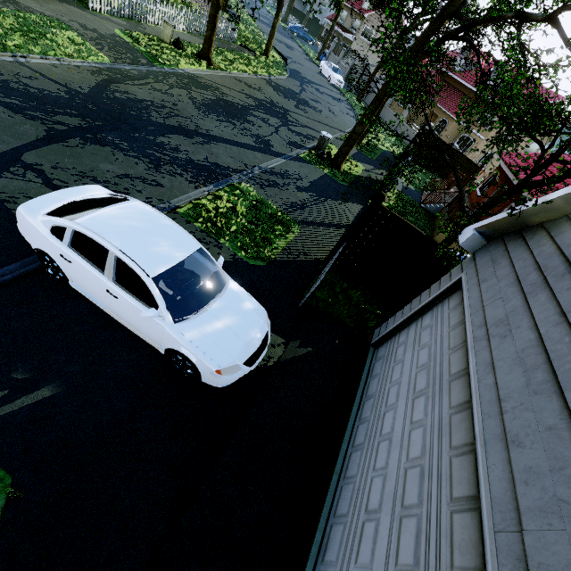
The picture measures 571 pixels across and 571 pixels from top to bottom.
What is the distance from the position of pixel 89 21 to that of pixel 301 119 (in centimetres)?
1088

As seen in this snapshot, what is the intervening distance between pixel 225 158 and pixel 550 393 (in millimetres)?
10665

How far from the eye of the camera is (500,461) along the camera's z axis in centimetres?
229

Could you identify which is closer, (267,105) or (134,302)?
(134,302)

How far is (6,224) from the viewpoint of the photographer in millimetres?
5227

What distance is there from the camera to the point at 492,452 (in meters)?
2.40

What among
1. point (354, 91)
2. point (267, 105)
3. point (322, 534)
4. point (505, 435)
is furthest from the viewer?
point (354, 91)

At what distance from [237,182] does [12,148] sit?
5.62 metres

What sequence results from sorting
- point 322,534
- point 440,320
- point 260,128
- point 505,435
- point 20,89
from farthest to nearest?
point 260,128 → point 20,89 → point 440,320 → point 322,534 → point 505,435

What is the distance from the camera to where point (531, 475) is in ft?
6.68

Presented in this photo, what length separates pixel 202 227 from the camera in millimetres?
7434

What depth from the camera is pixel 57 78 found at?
347 inches

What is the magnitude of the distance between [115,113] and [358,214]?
9.36 meters

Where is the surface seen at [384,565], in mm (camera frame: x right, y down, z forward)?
(950, 2671, 2727)

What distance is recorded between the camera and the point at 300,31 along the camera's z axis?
137 feet

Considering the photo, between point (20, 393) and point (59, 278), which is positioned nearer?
point (20, 393)

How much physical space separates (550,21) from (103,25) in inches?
655

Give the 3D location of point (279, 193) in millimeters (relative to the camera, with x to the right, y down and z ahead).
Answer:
(-212, -3368, 10414)

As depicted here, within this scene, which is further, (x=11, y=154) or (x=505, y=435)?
(x=11, y=154)

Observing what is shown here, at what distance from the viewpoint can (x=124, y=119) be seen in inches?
354

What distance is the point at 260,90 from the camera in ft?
57.7

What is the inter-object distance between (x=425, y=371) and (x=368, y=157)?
17.7 m

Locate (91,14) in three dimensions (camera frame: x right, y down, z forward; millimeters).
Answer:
(-8724, -12174, 12836)
